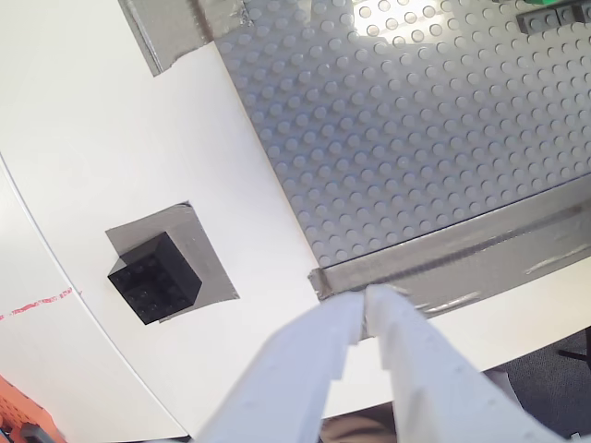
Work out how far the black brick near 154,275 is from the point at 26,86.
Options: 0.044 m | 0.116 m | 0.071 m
0.116 m
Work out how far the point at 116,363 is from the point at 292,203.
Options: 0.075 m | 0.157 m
0.157 m
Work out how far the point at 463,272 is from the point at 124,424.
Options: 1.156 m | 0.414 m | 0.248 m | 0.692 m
0.248 m
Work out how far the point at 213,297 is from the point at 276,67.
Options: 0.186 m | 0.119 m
0.119 m
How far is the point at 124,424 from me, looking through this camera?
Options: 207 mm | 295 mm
295 mm
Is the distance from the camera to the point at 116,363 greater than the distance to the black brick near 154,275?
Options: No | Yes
Yes
